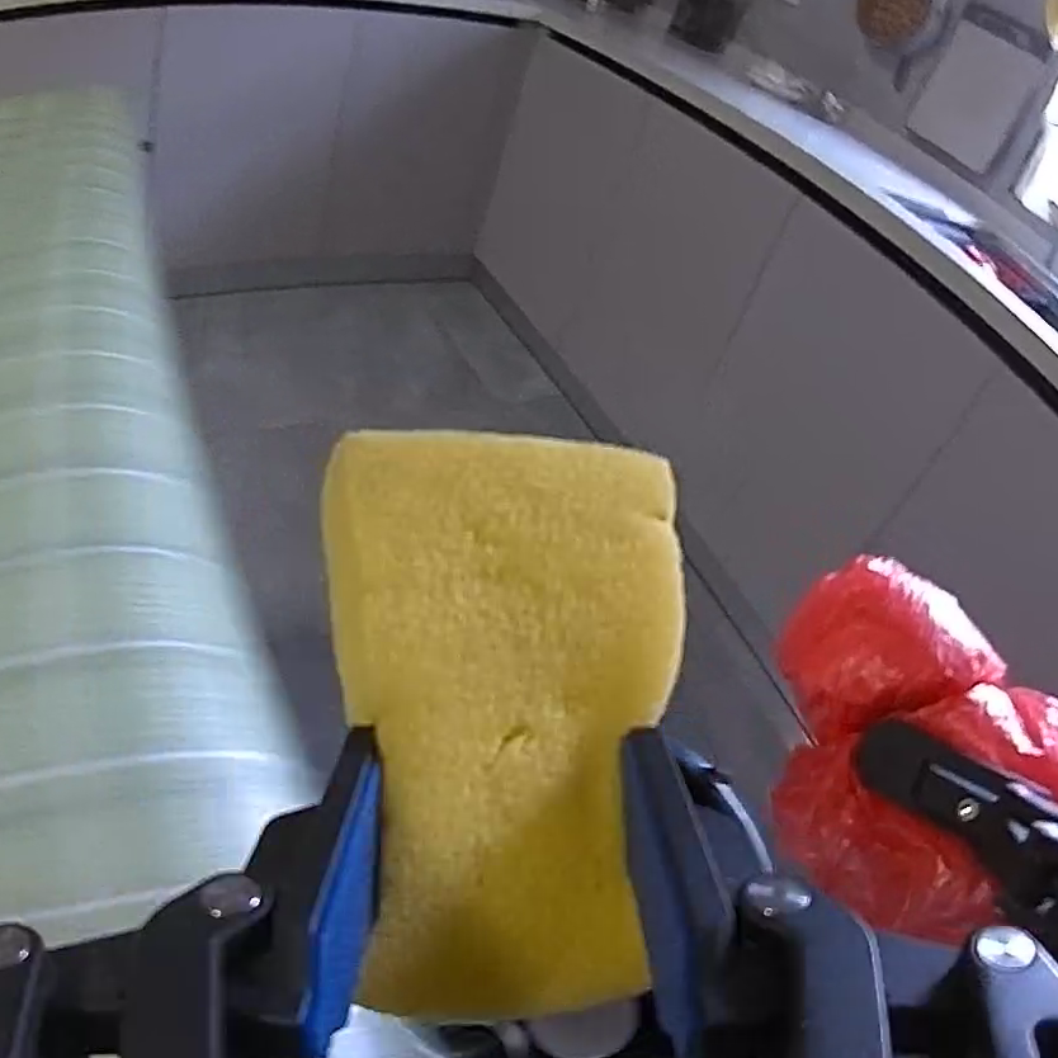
Operator: Please work out how wide the yellow sponge located at (505, 584) is. Report lengths in m. Answer in JSON.
Robot: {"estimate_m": 0.046}
